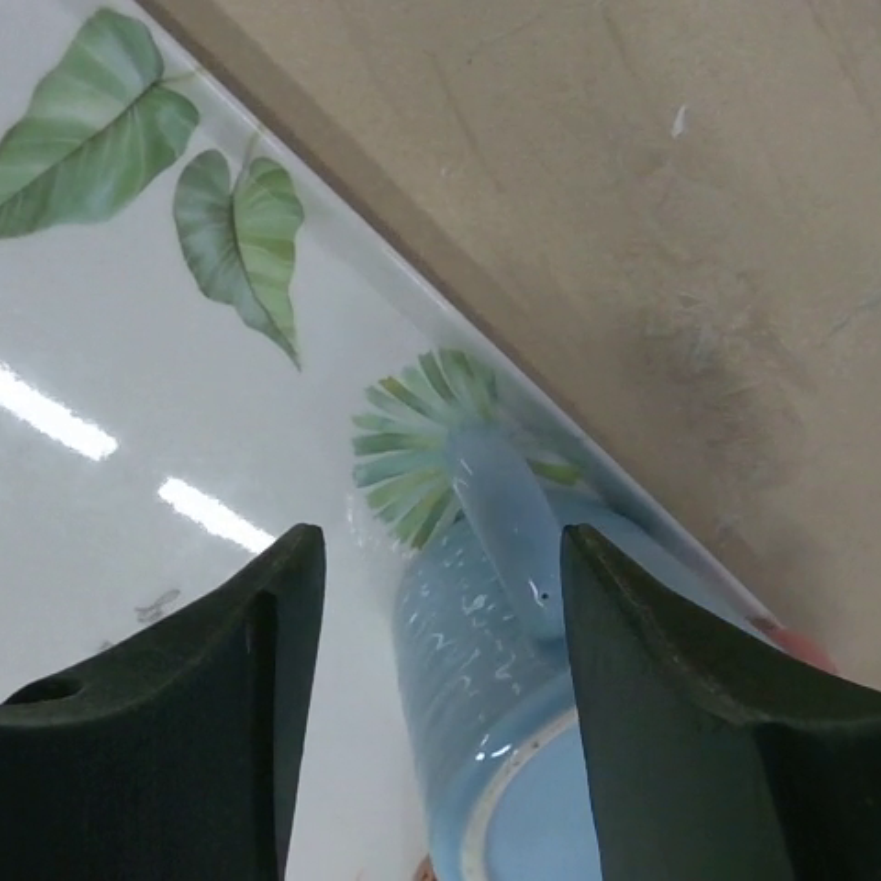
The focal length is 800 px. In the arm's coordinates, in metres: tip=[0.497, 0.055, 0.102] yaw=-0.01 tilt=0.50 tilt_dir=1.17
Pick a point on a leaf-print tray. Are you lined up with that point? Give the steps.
Leaf-print tray: pixel (55, 349)
Spot straight below the gripper: (386, 387)
Offset right in the picture ≈ -0.082 m
Offset up in the picture ≈ 0.016 m
Picture right, in the arm's axes = (cos(yaw), sin(yaw)) = (cos(-0.01), sin(-0.01)) = (1.000, -0.010)
Picture up, in the arm's axes = (-sin(yaw), cos(yaw)) = (0.010, 1.000)
Move = offset right × picture right + offset up × picture up = -0.082 × (1.000, -0.010) + 0.016 × (0.010, 1.000) = (-0.082, 0.017) m
Goal = tip + move = (0.497, 0.055) + (-0.082, 0.017) = (0.415, 0.072) m
Distance to move = √((-0.082)² + 0.017²) = 0.084 m
Lined up (within 0.02 m)? 0.084 ≥ 0.02, so no
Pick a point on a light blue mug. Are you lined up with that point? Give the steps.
Light blue mug: pixel (478, 613)
Spot straight below the gripper: (386, 387)
Offset right in the picture ≈ 0.016 m
Offset up in the picture ≈ -0.047 m
Picture right, in the arm's axes = (cos(yaw), sin(yaw)) = (cos(-0.01), sin(-0.01)) = (1.000, -0.010)
Picture up, in the arm's axes = (-sin(yaw), cos(yaw)) = (0.010, 1.000)
Move = offset right × picture right + offset up × picture up = 0.016 × (1.000, -0.010) + (-0.047) × (0.010, 1.000) = (0.016, -0.047) m
Goal = tip + move = (0.497, 0.055) + (0.016, -0.047) = (0.513, 0.008) m
Distance to move = √(0.016² + (-0.047)²) = 0.050 m
Lined up (within 0.02 m)? 0.050 ≥ 0.02, so no
